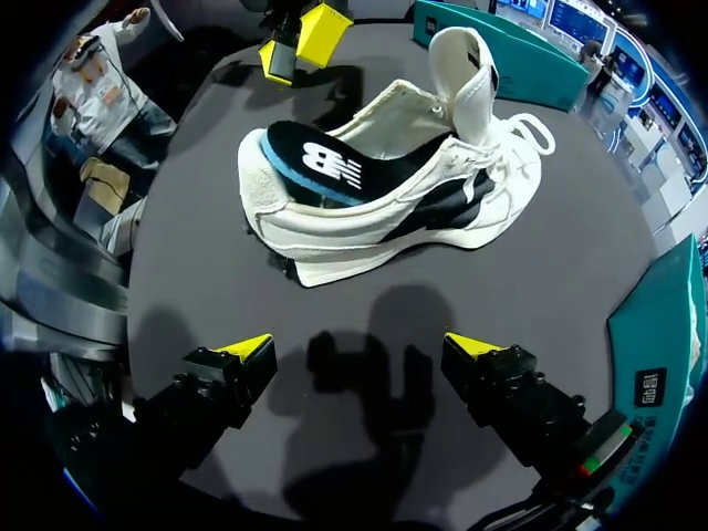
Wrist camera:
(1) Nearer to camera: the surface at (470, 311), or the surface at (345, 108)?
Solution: the surface at (470, 311)
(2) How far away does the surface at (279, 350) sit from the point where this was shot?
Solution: 0.181 meters
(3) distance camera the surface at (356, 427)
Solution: 0.154 meters
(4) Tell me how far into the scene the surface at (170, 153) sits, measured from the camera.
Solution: 0.300 meters
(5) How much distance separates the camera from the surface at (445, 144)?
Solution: 0.102 meters
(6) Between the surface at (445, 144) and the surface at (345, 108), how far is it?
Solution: 0.254 meters
